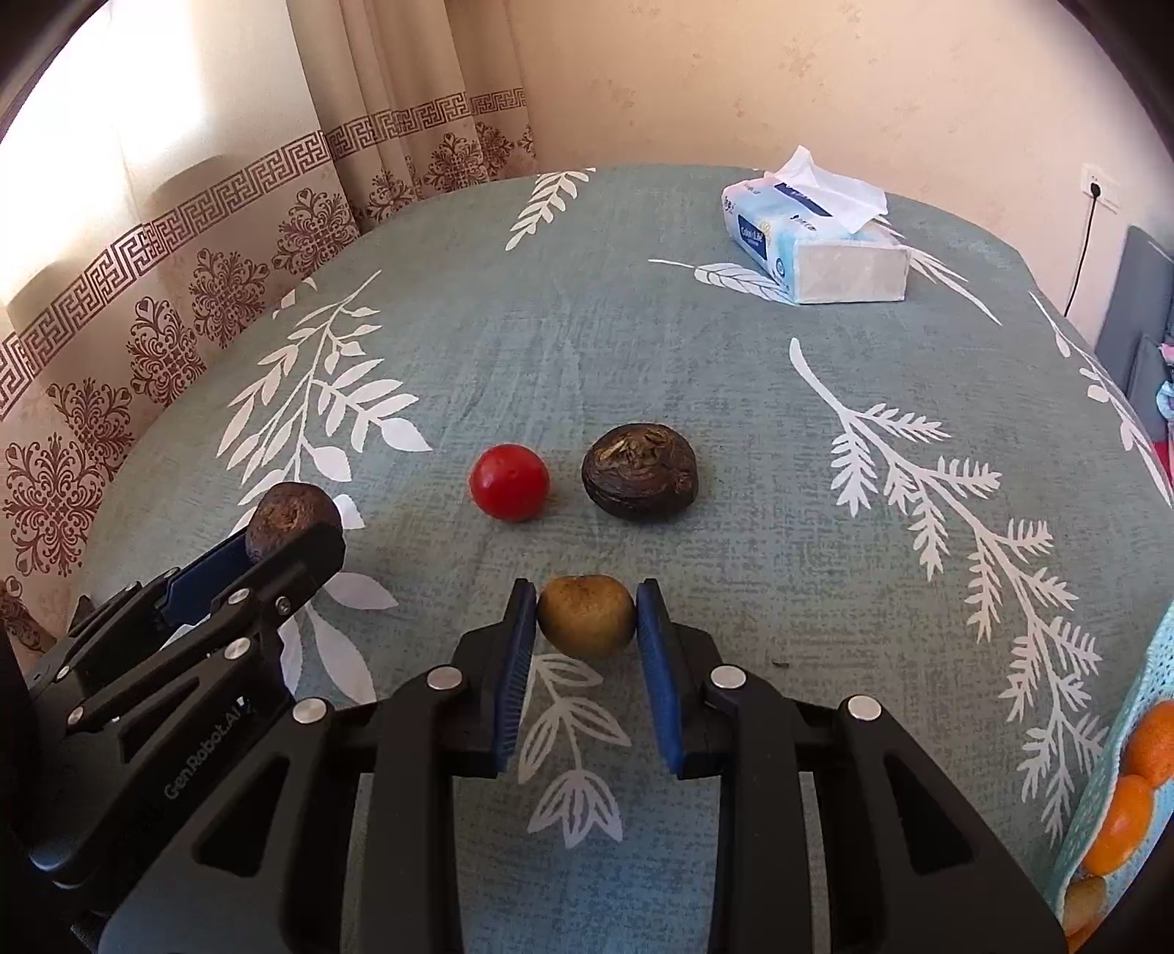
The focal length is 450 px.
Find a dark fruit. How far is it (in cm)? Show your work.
Location: (642, 468)
Opposite edges: (581, 479), (696, 464)
Span in the image = √((696 − 581)² + (479 − 464)²) = 116 px
Physical span ≈ 4.1 cm
Distance = focal length × physical span / span in the image = 450 × 4.1 / 116 = 15.9 cm
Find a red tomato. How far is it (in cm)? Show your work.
Location: (507, 478)
Opposite edges: (472, 466), (545, 497)
Span in the image = √((545 − 472)² + (497 − 466)²) = 79 px
Physical span ≈ 2.9 cm
Distance = focal length × physical span / span in the image = 450 × 2.9 / 79 = 16.5 cm
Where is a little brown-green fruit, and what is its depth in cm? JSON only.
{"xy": [585, 614], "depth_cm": 11.0}
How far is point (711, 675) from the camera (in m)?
0.077
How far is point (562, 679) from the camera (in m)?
0.131
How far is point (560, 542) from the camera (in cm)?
16.4
